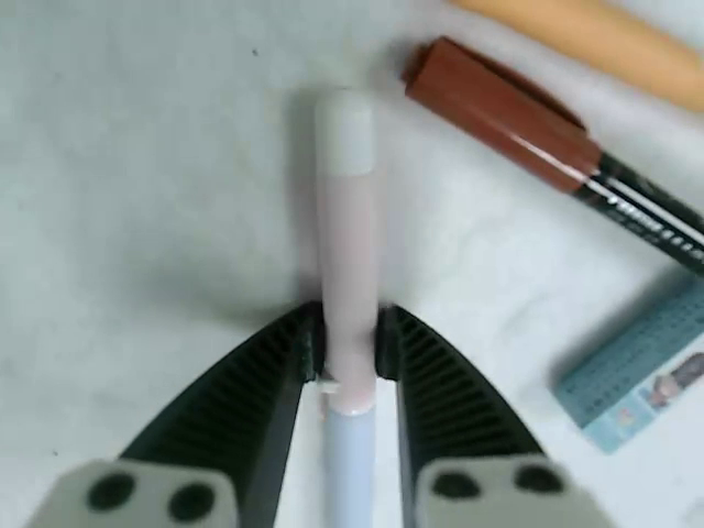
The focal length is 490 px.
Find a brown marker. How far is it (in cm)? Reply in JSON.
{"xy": [499, 107], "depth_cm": 11.1}
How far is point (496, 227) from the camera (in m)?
0.13
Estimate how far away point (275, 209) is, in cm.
12.1
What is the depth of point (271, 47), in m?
0.11
